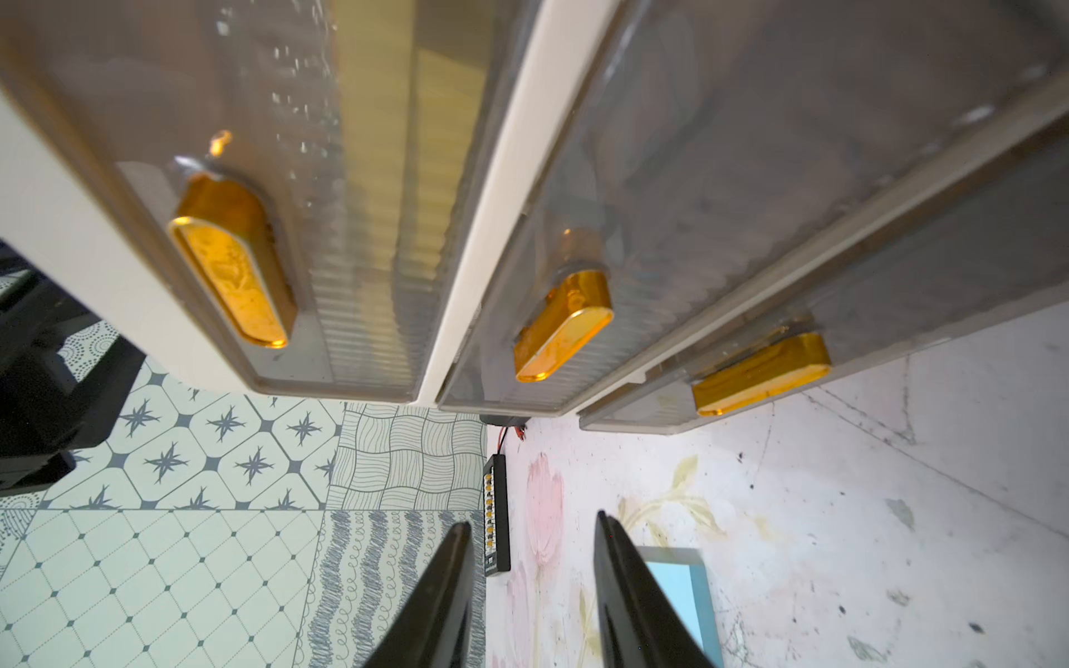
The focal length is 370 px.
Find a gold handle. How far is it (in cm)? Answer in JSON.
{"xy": [577, 314], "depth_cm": 10.0}
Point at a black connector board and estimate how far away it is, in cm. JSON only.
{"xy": [495, 488], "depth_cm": 54.1}
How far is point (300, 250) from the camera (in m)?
0.090
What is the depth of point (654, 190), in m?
0.078
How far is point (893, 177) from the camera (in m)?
0.074
